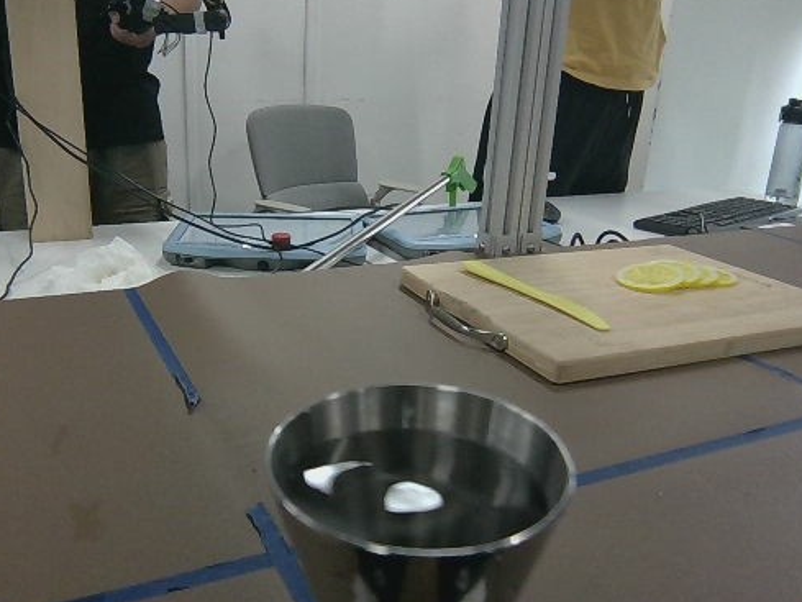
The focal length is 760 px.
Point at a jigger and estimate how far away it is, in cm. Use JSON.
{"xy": [420, 496], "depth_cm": 13.2}
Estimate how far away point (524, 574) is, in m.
0.11
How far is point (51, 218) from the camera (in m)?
1.21
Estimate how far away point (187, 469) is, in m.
0.40
